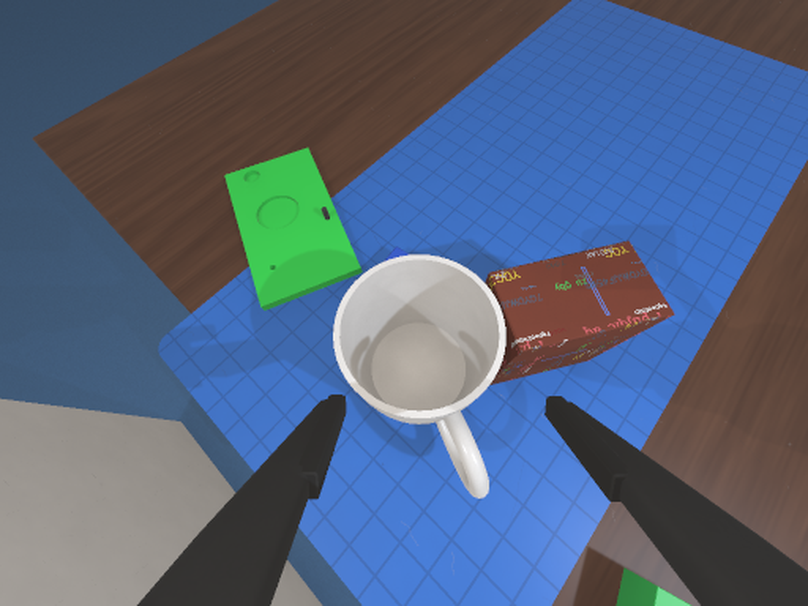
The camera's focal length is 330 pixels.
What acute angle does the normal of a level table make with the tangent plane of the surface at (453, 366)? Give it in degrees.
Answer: 90°.
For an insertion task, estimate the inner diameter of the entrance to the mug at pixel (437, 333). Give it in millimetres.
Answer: 81 millimeters.
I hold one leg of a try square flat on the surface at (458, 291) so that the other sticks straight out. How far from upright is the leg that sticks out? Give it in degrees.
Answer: 89°.
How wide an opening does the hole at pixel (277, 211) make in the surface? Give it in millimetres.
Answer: 40 millimeters.
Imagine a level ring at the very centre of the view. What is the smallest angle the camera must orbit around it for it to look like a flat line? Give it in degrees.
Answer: 66°.
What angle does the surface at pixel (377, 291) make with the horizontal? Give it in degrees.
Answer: 89°.
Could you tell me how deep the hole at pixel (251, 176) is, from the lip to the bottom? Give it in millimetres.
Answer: 5 millimeters.
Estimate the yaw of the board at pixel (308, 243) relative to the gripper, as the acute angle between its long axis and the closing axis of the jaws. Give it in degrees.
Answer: 66°.
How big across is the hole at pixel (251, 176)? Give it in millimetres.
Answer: 16 millimeters.
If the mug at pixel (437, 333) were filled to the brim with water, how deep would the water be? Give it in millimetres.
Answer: 86 millimeters.
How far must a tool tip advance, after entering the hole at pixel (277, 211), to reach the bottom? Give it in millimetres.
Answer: 4 millimeters.
